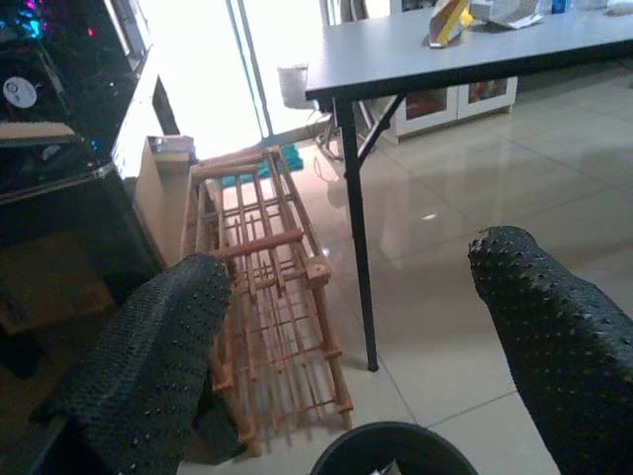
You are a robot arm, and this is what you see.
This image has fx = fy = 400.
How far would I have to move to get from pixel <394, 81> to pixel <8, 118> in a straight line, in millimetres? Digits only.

643

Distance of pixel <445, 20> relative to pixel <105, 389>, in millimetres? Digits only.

725

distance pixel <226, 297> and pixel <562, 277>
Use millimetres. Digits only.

82

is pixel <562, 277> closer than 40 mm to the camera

No

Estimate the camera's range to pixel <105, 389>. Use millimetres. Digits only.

57

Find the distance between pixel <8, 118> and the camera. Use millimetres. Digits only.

676

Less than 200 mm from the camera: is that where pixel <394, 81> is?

No

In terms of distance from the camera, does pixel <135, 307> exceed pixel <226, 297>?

No

